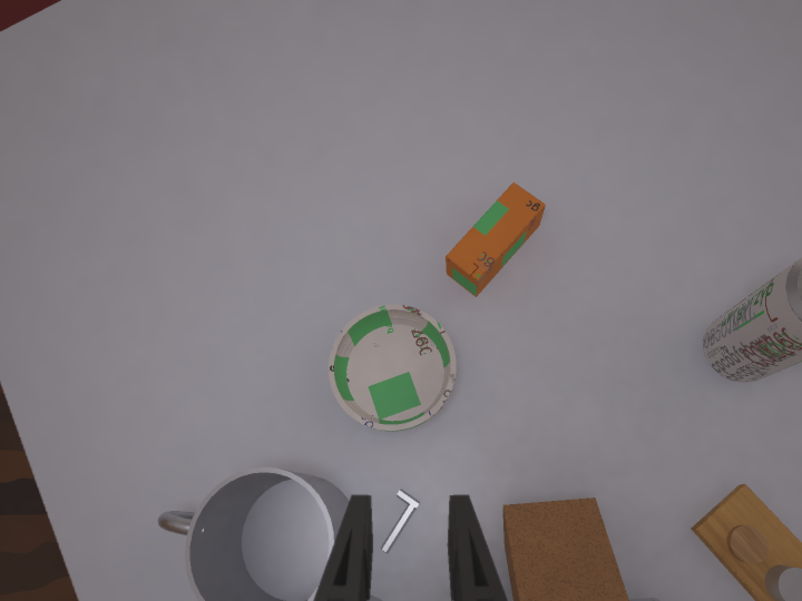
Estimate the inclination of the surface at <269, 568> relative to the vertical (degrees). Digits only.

90

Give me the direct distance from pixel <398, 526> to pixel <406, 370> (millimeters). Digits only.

116

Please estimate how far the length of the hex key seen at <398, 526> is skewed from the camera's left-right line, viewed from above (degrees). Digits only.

56

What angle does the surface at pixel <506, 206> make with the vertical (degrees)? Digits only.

90

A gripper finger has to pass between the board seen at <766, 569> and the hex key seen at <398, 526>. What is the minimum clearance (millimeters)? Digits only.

191

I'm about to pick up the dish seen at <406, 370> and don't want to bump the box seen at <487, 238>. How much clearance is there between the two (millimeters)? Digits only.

41

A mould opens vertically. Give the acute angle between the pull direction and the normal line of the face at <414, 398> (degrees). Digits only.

0

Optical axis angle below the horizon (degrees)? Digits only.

71

